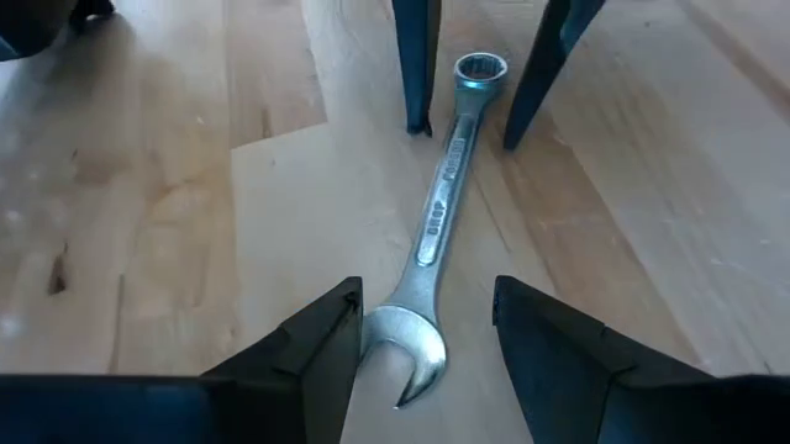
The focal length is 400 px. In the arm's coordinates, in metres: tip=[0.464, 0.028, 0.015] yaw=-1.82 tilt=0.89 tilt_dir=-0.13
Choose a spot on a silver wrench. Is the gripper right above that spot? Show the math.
Silver wrench: at (401, 322)
Going straight down, the gripper lands at: (439, 315)
Offset right in the picture ≈ -0.012 m
Offset up in the picture ≈ -0.002 m
Picture right, in the arm's axes = (cos(yaw), sin(yaw)) = (cos(-1.82), sin(-1.82)) = (-0.247, -0.969)
Picture up, in the arm's axes = (-sin(yaw), cos(yaw)) = (0.969, -0.247)
Move = offset right · picture right + offset up · picture up = -0.012 · (-0.247, -0.969) + (-0.002) · (0.969, -0.247) = (0.001, 0.012) m
Goal = tip + move = (0.464, 0.028) + (0.001, 0.012) = (0.465, 0.040) m
Length of the move = √(0.001² + 0.012²) = 0.012 m
Lined up (within 0.02 m)? 0.012 < 0.02, so yes
